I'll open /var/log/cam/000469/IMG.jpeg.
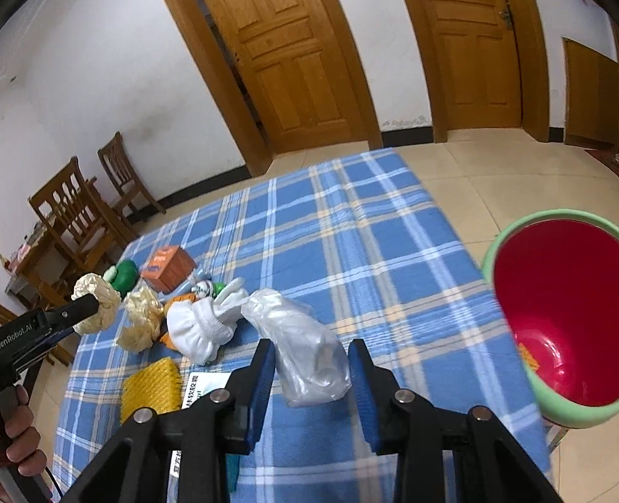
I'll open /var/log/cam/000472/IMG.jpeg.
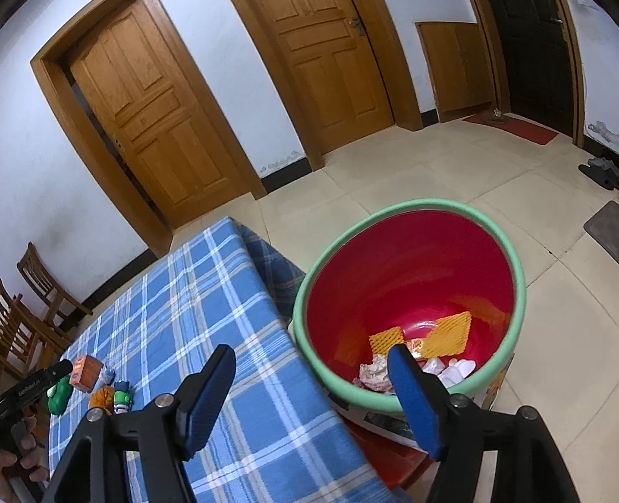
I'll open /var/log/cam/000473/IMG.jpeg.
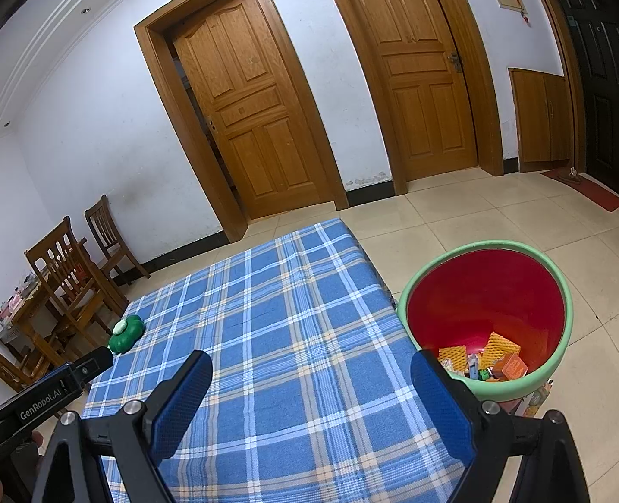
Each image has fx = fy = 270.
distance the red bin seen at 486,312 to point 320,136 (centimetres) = 155.0
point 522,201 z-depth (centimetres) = 130.5
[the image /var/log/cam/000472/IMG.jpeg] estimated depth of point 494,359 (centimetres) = 15.8
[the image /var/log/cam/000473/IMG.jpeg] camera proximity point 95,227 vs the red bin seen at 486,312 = red bin seen at 486,312
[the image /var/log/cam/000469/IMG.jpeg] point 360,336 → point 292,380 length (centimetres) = 8.4
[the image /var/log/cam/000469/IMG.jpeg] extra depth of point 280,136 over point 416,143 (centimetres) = 42.5
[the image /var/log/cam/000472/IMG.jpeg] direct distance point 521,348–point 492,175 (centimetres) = 99.6
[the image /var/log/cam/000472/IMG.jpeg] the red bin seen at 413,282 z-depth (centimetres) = 39.4
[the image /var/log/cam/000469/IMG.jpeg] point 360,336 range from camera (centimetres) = 17.9
